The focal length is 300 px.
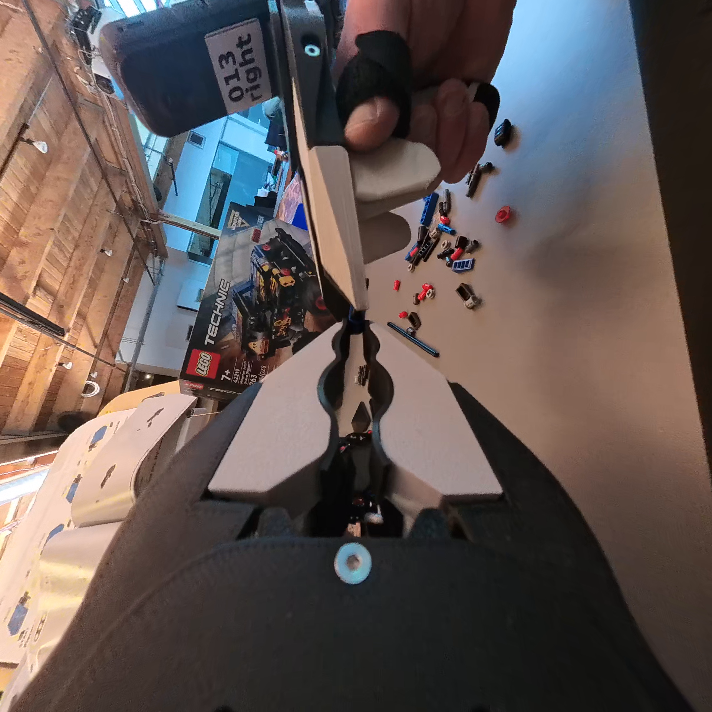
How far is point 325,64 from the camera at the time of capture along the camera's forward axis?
0.119m

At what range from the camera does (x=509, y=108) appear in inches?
8.71

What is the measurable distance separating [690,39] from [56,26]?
5.318 m

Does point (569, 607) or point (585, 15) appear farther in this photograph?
point (585, 15)

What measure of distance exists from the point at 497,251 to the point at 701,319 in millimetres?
120

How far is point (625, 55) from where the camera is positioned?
15.1 centimetres

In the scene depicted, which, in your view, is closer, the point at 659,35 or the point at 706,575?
the point at 706,575

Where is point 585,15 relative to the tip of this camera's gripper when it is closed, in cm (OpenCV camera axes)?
(13.6, -18.7, 2.6)

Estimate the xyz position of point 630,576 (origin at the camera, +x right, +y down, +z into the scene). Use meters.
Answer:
(0.100, 0.080, 0.109)

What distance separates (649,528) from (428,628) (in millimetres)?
117

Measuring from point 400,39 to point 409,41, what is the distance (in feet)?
0.058

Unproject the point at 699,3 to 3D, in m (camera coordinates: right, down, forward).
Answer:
(0.128, -0.131, 0.111)

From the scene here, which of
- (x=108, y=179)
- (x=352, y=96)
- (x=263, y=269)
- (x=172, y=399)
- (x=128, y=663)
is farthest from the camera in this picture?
(x=108, y=179)

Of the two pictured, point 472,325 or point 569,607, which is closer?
point 569,607

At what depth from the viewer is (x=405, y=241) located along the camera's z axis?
178 millimetres

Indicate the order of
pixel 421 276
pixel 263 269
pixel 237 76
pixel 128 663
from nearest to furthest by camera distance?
pixel 128 663 → pixel 237 76 → pixel 421 276 → pixel 263 269

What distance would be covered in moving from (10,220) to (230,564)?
209.34 inches

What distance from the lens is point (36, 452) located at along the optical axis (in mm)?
3735

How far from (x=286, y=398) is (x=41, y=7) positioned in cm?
530.4

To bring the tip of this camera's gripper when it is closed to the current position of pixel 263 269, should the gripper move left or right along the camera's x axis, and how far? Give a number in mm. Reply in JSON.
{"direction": "left", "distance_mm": 125}

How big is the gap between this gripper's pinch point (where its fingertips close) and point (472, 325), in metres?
0.098

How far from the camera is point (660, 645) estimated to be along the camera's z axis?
9.8cm

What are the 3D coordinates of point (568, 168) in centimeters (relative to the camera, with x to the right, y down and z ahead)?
(11.9, -10.5, 16.7)

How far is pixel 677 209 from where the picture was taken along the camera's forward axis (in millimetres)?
111

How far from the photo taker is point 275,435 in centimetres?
7.7

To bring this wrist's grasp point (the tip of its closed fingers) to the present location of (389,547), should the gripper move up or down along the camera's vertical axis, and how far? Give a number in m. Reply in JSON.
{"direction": "down", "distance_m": 0.048}

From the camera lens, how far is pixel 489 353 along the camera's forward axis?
7.45 inches
